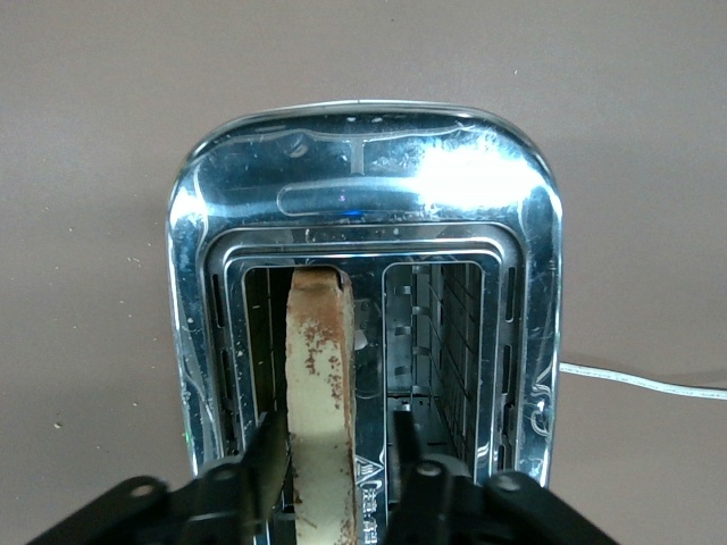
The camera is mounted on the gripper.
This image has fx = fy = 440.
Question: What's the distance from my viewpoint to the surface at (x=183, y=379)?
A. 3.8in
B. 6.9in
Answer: B

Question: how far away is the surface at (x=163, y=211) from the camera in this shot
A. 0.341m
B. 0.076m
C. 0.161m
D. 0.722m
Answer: A

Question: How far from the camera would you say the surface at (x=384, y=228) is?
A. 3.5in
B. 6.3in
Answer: B

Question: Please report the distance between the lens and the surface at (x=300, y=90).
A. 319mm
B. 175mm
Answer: A

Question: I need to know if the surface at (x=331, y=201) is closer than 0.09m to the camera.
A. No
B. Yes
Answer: A

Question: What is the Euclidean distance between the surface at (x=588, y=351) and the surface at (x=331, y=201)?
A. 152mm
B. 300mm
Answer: B

